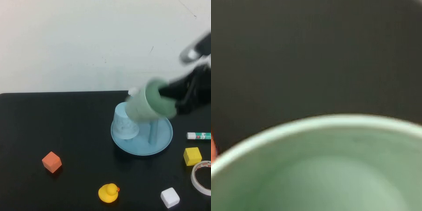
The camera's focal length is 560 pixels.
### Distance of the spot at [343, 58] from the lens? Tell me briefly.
Roughly 60.4 centimetres from the viewpoint.

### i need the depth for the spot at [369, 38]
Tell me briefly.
Roughly 62.3 centimetres from the viewpoint.

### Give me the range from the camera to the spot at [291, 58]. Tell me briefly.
It's 60.6 centimetres away.

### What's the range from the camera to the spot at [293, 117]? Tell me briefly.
I'd say 55.7 centimetres.

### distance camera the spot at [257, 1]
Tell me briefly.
Depth: 66.2 centimetres.

